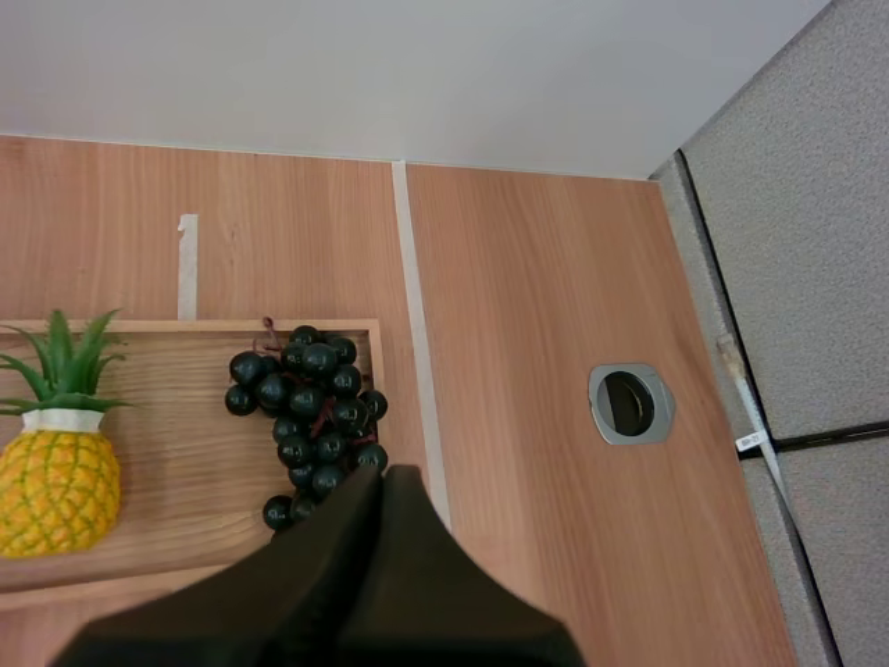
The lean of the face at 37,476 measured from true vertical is 84 degrees.
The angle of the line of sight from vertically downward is 25 degrees.
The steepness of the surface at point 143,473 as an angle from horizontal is 0 degrees.
